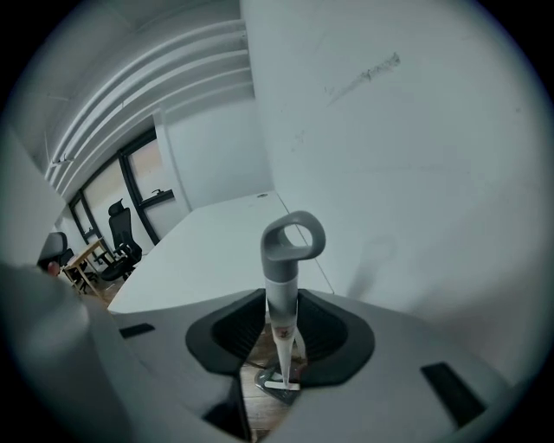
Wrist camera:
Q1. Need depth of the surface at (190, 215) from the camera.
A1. 76.4 cm.

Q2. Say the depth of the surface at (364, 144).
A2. 7.8 cm.

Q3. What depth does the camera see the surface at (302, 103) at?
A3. 15.1 cm.

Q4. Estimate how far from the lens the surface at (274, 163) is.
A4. 62.6 cm.

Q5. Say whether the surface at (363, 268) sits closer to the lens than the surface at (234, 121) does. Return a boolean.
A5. True

